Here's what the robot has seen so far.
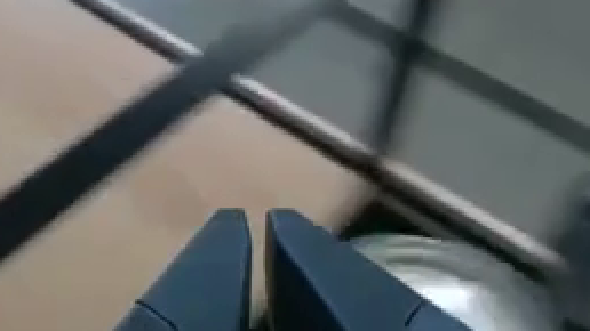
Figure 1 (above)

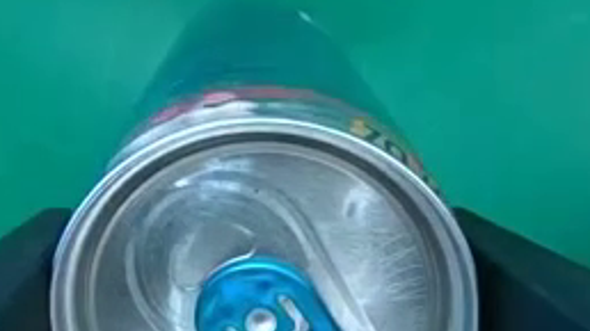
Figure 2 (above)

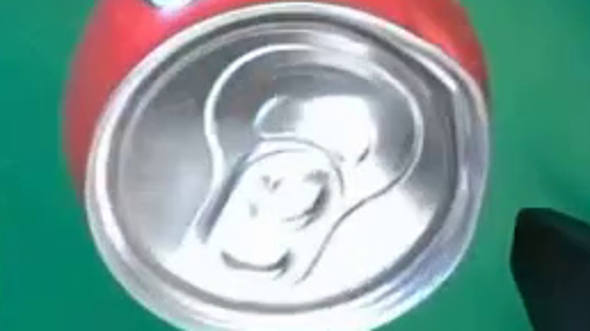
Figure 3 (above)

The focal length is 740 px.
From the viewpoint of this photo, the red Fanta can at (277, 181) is 10cm away.
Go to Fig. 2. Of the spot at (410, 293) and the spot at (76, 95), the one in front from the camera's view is the spot at (410, 293).
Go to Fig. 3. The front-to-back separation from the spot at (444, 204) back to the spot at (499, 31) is 12cm.
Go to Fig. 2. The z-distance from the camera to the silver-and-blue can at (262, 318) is 9cm.
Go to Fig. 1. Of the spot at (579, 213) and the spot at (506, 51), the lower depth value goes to the spot at (579, 213).
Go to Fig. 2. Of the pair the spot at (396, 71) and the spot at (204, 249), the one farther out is the spot at (396, 71).
